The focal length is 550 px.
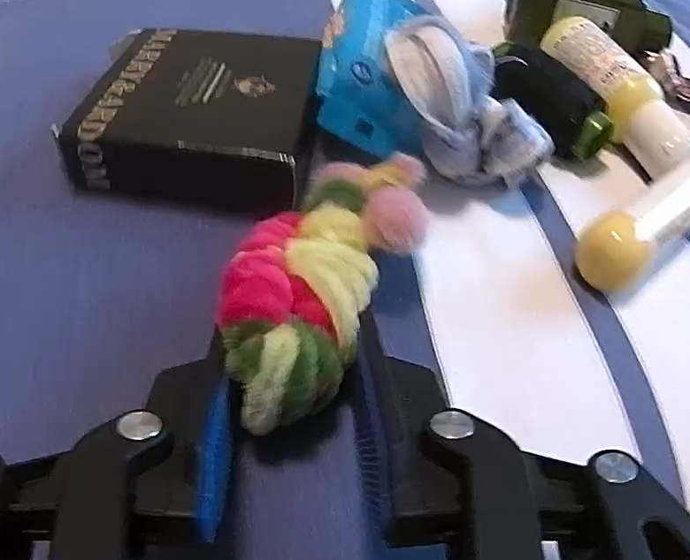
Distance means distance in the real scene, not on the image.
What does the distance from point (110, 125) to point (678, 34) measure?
303 millimetres

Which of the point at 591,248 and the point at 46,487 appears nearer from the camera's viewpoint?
the point at 46,487

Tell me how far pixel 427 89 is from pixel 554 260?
60 mm

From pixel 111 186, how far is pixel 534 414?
13.0 centimetres

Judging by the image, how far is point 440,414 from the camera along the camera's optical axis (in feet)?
0.276

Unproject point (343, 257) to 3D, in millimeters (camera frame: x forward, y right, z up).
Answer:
(114, 0, 5)

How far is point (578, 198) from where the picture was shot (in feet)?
0.541

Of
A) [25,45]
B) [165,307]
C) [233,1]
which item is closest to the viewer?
[165,307]

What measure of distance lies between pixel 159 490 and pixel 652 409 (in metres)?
0.113

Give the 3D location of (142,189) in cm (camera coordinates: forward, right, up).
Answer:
(14.8, -5.8, 2.5)

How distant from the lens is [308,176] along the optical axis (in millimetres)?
158

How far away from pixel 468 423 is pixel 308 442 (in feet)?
0.144

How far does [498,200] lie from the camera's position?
16.2 cm

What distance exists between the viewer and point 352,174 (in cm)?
13.0

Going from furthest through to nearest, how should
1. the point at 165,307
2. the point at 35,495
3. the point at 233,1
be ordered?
1. the point at 233,1
2. the point at 165,307
3. the point at 35,495

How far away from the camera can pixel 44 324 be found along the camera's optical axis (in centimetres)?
12.4

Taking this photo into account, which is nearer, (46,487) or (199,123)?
(46,487)

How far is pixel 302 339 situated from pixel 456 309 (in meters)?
0.050

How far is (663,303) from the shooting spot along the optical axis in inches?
5.46

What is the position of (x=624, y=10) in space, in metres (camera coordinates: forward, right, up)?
(0.198, 0.128, 0.113)

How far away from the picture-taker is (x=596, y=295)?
0.140m

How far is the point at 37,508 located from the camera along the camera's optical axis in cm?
6.6

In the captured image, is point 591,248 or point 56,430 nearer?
point 56,430
